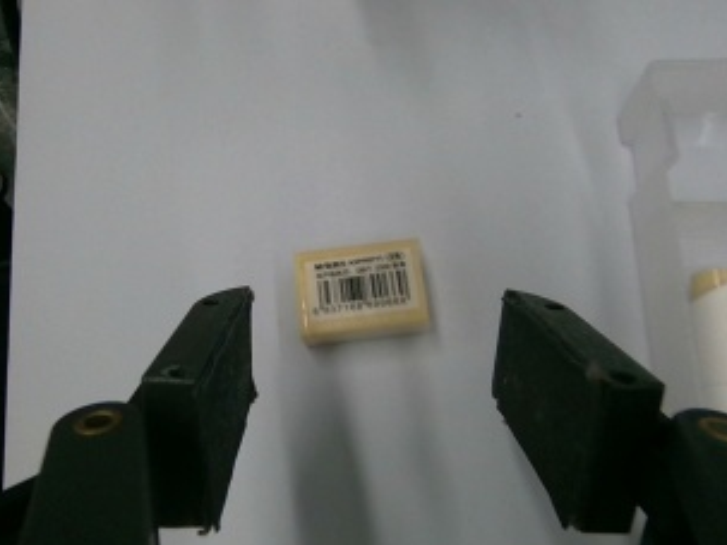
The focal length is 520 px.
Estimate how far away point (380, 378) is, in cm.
13.6
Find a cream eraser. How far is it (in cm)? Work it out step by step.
Position in the image: (361, 286)
Edges: (299, 299), (423, 283)
Span in pixels = sqrt((423 - 299)**2 + (299 - 283)**2) = 125 px
Actual span ~ 3.1 cm
Depth = focal length * actual span / span in pixels = 520 * 3.1 / 125 = 12.9 cm
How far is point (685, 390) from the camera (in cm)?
12.2
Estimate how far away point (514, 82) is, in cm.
16.2
